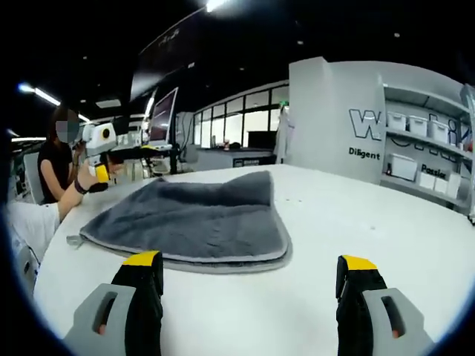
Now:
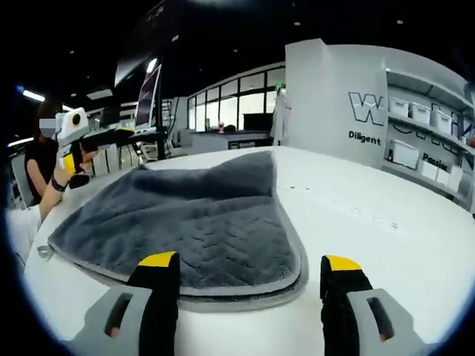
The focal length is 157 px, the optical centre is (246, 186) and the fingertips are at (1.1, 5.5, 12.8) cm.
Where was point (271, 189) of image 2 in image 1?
[269, 201]
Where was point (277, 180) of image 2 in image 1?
[274, 194]
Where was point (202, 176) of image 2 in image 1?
[218, 189]
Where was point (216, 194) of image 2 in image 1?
[227, 203]
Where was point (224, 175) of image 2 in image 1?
[233, 189]
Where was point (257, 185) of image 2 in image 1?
[259, 197]
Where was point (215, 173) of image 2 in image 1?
[227, 188]
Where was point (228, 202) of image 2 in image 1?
[237, 208]
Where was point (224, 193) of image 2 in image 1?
[234, 202]
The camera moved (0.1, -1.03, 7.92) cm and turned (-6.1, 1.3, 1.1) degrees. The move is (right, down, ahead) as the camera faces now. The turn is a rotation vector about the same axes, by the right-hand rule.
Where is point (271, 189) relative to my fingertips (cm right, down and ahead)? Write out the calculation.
Match in image 1: (269, 201)
Lens distortion: small
Without the rotation = (269, 201) rotated by (6.1, -1.3, -1.1) degrees = (265, 184)
Shift in x = 265 − 271 = -6 px, too small to triangulate
Depth by eye ≈ 24.7 cm
Right of the camera = (x − centre x) × depth ÷ focal length = (271 − 246) × 24.7 ÷ 157 = 3.9 cm
Down from the camera = (y − centre y) × depth ÷ focal length = (189 − 186) × 24.7 ÷ 157 = 0.5 cm
From the fingertips = (right, down, depth) − fingertips = (3.9, 0.5, 24.7) − (1.1, 5.5, 12.8) = (2.8, -5.0, 11.9) cm
Between the fingers? no
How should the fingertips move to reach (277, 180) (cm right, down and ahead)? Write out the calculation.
Match in image 1: (274, 194)
Lens distortion: small
Without the rotation = (274, 194) rotated by (6.1, -1.3, -1.1) degrees = (270, 177)
Shift in x = 270 − 277 = -7 px, too small to triangulate
Depth by eye ≈ 37.1 cm
Right of the camera = (x − centre x) × depth ÷ focal length = (277 − 246) × 37.1 ÷ 157 = 7.3 cm
Down from the camera = (y − centre y) × depth ÷ focal length = (180 − 186) × 37.1 ÷ 157 = -1.4 cm
From the fingertips = (right, down, depth) − fingertips = (7.3, -1.4, 37.1) − (1.1, 5.5, 12.8) = (6.2, -6.9, 24.3) cm
Between the fingers? no
